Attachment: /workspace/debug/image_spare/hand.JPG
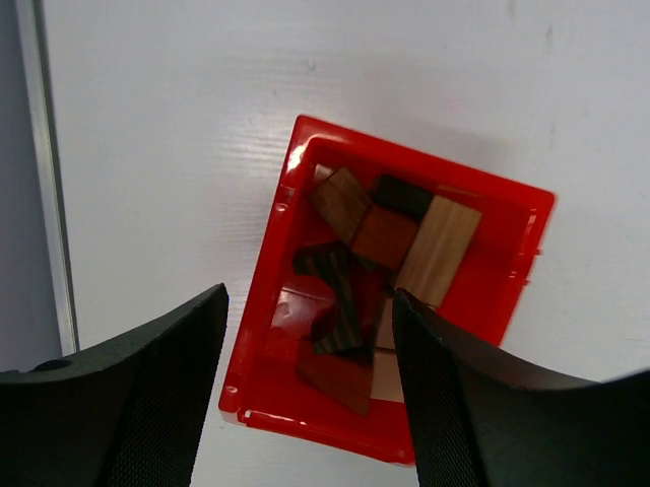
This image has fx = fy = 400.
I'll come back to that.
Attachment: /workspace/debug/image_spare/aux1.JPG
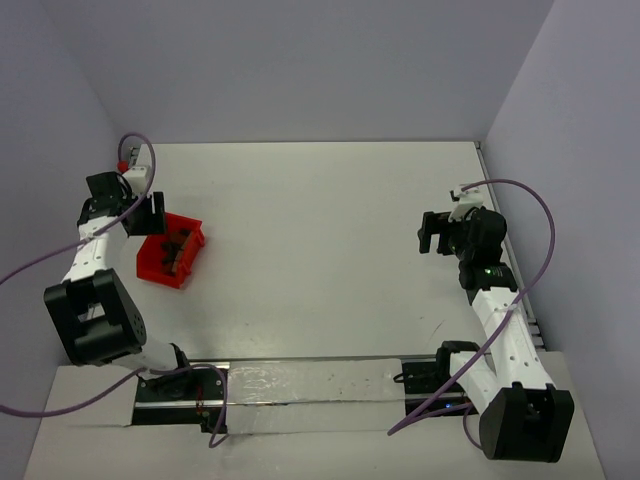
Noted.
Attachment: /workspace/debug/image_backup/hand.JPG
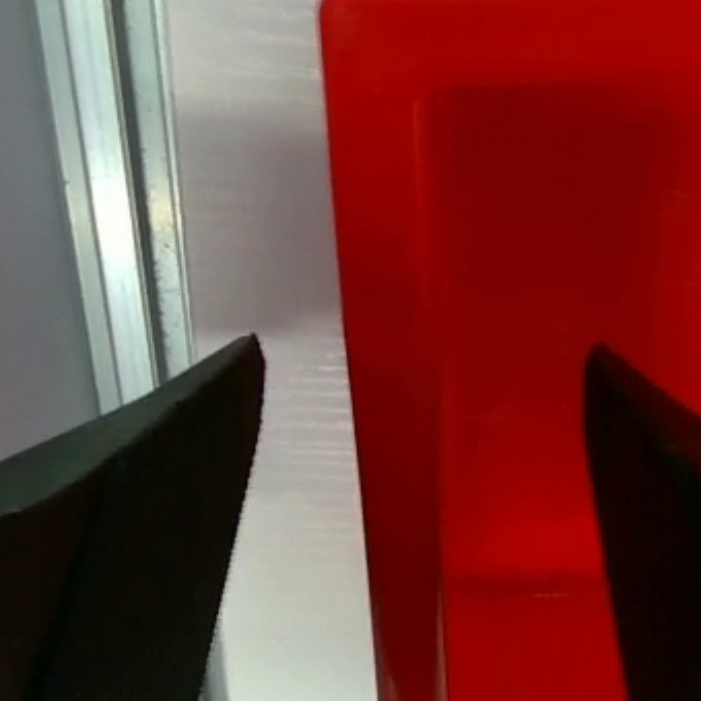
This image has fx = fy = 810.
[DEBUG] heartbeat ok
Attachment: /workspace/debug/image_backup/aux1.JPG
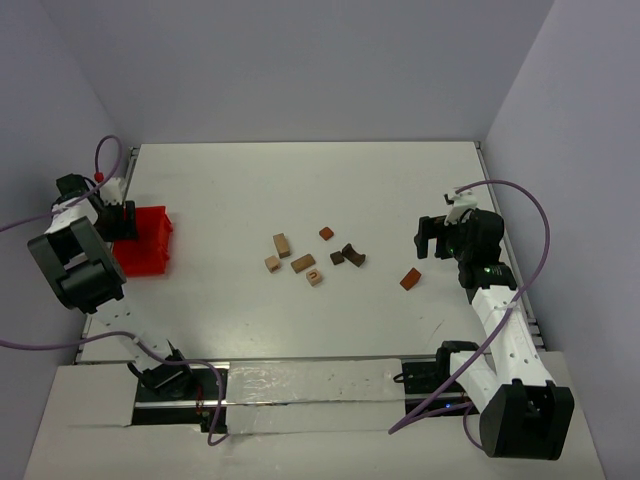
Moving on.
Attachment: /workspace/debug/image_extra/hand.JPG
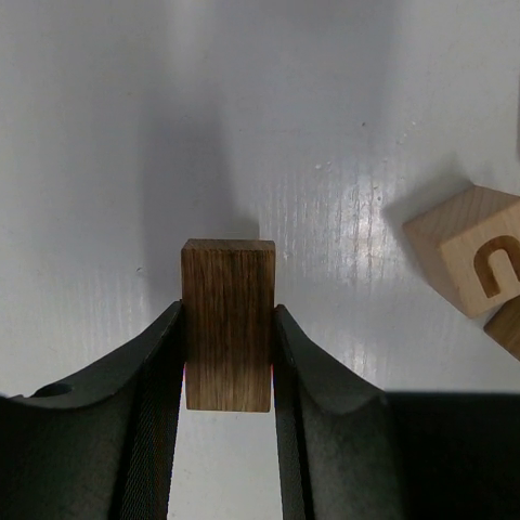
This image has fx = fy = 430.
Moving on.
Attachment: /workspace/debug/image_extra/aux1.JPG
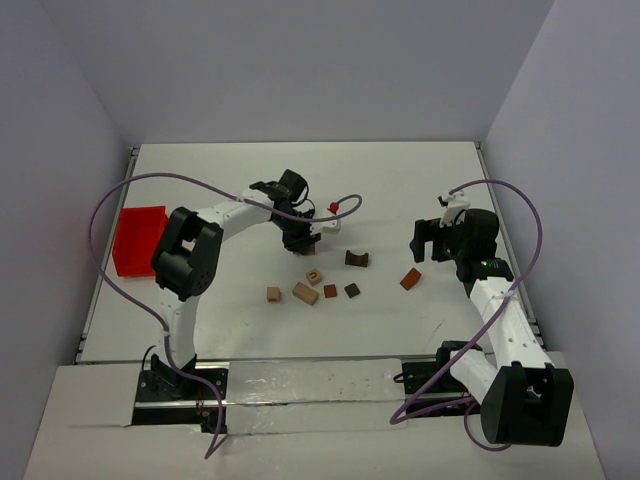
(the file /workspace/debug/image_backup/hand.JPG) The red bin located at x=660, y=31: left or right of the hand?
Right
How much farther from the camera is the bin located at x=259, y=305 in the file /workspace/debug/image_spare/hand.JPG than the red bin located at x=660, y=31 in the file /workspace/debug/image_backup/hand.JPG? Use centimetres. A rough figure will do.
10 cm
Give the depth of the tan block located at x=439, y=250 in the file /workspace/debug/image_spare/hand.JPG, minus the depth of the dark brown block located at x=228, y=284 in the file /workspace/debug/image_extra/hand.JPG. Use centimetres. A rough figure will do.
9 cm
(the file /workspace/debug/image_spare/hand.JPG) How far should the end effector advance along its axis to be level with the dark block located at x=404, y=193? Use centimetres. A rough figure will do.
Around 8 cm
